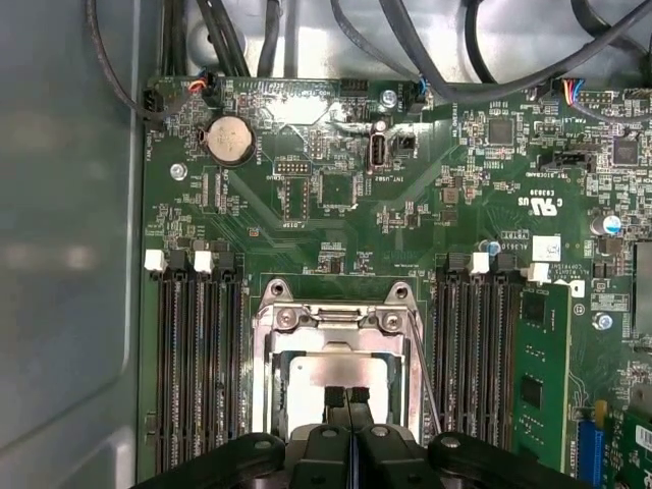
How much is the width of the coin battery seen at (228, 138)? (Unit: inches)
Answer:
approximately 0.8 in
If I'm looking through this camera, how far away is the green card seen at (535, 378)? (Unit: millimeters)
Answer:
approximately 163 mm
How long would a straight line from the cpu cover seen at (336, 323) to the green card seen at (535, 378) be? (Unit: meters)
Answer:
approximately 0.084 m
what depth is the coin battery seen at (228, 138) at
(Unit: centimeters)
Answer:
approximately 17.7 cm
